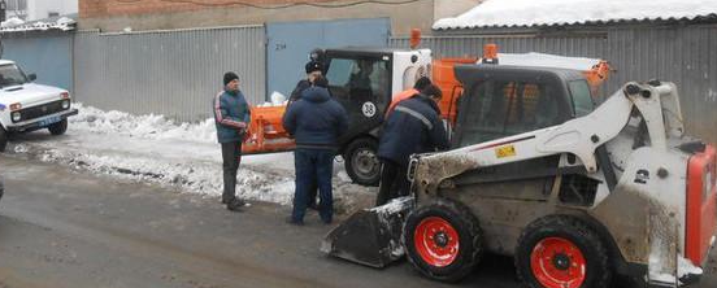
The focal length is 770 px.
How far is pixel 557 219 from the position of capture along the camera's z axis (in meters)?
5.83

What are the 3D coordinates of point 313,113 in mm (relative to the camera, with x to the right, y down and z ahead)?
(-480, -327, 8255)

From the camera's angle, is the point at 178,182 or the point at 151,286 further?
the point at 178,182

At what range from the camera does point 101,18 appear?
19.5 m

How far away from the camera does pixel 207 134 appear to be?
15.8 meters

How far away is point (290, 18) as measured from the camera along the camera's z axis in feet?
50.9

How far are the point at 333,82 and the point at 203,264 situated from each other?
14.1 feet

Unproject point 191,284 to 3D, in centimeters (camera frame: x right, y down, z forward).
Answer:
(-137, 116, 633)

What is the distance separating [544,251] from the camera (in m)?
5.92

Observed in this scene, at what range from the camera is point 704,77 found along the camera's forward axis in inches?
422

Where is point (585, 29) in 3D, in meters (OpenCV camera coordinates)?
(3.41, -1.73, 11.72)

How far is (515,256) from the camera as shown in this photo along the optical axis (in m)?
6.03

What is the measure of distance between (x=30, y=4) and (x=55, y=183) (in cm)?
4481

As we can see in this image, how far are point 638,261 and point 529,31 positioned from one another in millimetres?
7256

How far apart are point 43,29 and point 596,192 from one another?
1811cm

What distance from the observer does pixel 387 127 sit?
7.50 meters

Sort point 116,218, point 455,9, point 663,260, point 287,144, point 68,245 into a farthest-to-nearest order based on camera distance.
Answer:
point 455,9
point 287,144
point 116,218
point 68,245
point 663,260

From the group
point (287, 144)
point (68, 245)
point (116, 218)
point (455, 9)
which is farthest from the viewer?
point (455, 9)

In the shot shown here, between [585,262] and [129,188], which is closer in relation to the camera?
[585,262]

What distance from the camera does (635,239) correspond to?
18.3 feet

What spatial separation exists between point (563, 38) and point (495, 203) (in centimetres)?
626

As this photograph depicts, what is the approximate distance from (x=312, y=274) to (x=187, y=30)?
1187 centimetres

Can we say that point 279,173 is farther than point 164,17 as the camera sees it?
No
